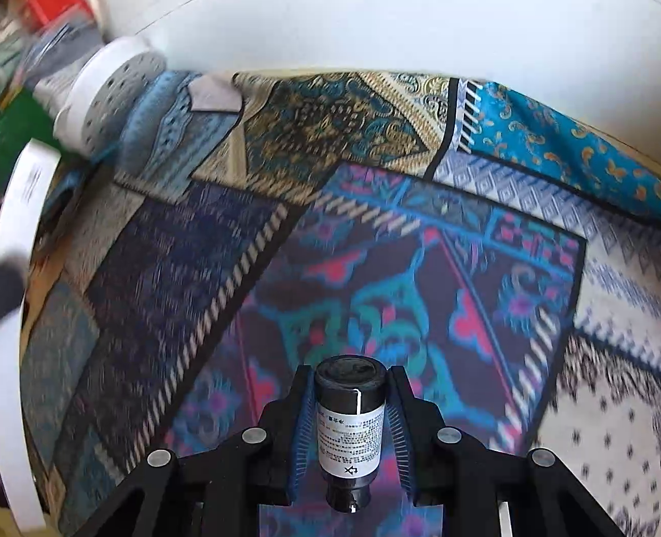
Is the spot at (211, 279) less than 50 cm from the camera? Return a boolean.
true

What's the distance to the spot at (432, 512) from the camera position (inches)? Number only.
4.8

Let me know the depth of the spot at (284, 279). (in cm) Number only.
21.6

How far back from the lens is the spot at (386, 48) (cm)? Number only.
21.7

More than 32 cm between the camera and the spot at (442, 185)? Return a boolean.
false

